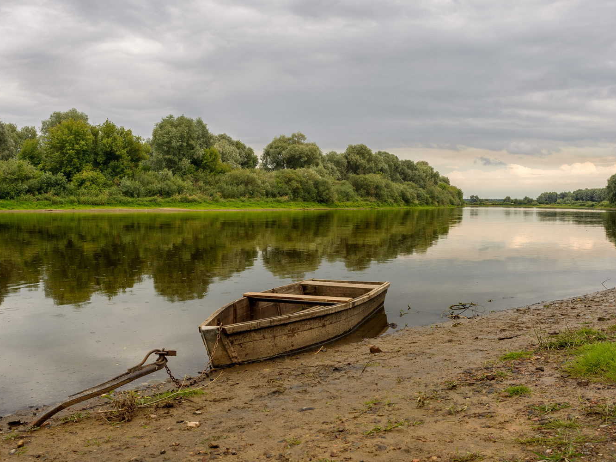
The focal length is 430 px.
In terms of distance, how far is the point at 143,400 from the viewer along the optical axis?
6.31 metres

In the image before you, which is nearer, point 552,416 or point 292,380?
point 552,416

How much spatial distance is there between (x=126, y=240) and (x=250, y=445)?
23227 millimetres

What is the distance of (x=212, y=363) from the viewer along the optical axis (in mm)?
7721

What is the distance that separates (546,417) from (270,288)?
33.8 ft

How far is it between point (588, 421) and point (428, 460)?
1919 millimetres

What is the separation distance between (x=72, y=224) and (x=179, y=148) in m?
41.6

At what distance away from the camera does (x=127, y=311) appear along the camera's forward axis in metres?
11.4

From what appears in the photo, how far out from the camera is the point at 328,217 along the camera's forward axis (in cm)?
5764

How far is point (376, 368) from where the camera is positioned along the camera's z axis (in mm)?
7575

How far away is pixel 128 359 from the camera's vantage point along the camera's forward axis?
8177mm

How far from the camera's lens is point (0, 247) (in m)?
22.1

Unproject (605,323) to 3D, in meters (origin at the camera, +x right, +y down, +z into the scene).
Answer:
(6.46, 2.00, 9.31)

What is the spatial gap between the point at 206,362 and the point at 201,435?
303 centimetres

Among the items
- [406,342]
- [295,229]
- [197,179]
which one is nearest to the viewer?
[406,342]

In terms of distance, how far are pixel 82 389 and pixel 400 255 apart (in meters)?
17.6

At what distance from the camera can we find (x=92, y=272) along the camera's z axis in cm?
1630

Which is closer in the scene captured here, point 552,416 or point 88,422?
point 552,416

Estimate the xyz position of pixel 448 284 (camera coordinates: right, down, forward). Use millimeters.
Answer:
(5035, 1929, 15400)

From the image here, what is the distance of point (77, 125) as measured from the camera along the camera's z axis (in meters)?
66.2

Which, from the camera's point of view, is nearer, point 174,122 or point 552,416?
point 552,416

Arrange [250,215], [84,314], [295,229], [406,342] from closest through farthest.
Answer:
1. [406,342]
2. [84,314]
3. [295,229]
4. [250,215]

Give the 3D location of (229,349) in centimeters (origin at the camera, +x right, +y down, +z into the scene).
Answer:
(-141, 212, 773)
